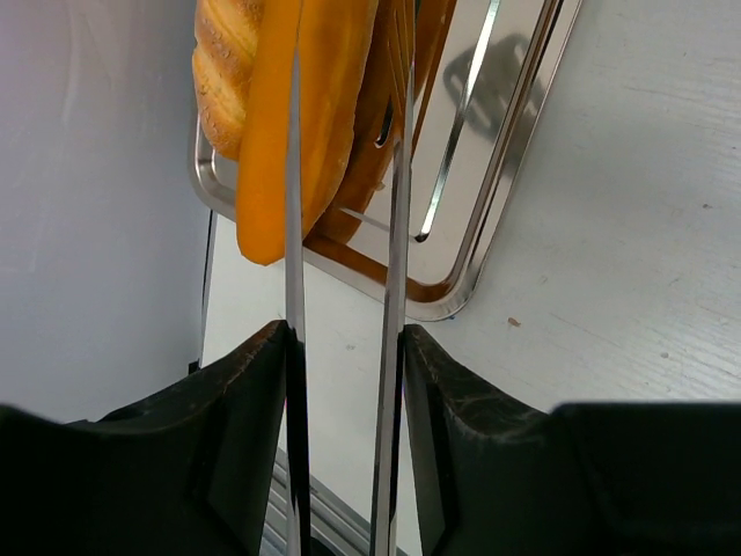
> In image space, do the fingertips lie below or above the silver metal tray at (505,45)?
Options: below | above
below
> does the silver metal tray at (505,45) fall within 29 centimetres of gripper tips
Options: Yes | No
Yes
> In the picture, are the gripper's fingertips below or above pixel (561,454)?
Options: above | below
above
